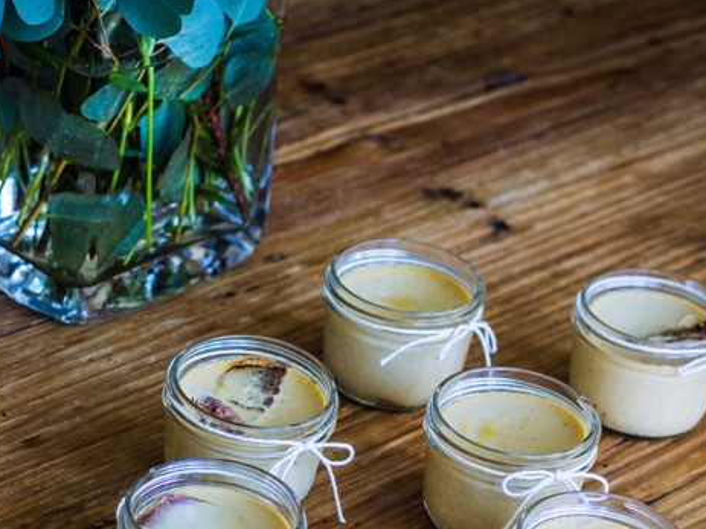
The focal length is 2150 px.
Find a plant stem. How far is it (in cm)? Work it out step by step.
Location: (150, 131)
Edges: (148, 37), (148, 246)
Apparent size = 246 - 37 = 209 px
Actual size ~ 8.5 cm
Distance from the camera = focal length * actual size / apparent size = 2150 * 8.5 / 209 = 87.4 cm
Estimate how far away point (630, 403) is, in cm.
93.7
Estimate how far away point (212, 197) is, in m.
0.97
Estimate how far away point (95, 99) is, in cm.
87.1
